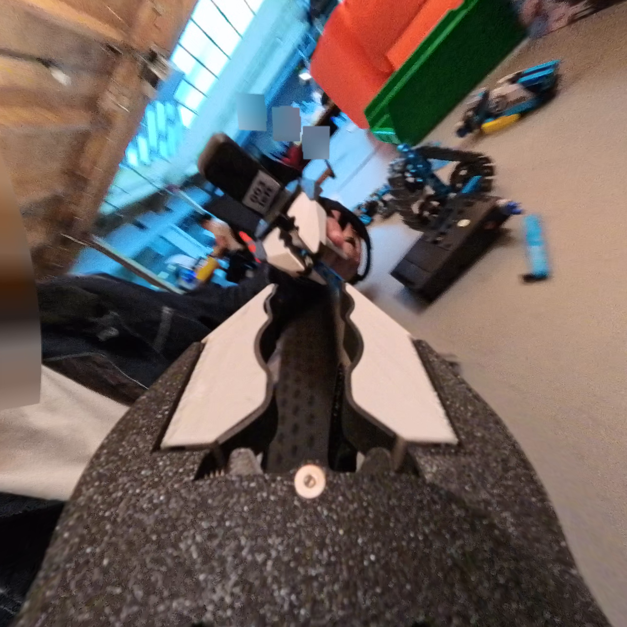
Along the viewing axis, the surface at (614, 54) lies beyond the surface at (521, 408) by 0.11 m.
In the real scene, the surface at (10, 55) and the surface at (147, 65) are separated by 1.51 m, point to point.
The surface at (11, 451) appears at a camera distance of 0.23 m.
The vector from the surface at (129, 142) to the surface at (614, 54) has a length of 6.17 m.
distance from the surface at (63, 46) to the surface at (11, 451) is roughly 5.25 m
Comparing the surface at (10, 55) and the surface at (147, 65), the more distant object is the surface at (147, 65).
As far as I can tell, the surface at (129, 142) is 4.57 m from the camera.
